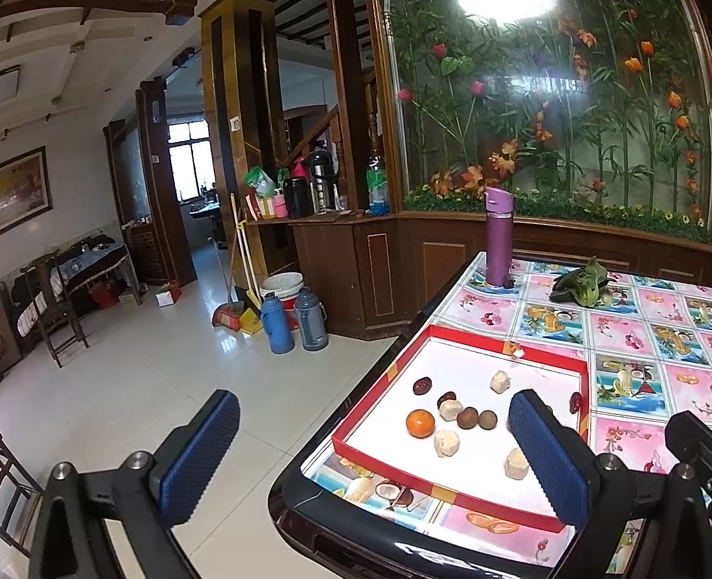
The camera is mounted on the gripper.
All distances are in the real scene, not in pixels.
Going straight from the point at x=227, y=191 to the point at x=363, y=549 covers 224cm.
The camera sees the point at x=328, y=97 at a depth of 454cm.
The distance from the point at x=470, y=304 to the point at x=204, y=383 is 158cm.
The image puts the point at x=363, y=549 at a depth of 21cm.
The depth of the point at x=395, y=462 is 29cm.
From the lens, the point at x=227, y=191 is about 205cm away.
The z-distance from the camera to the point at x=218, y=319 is 224cm.
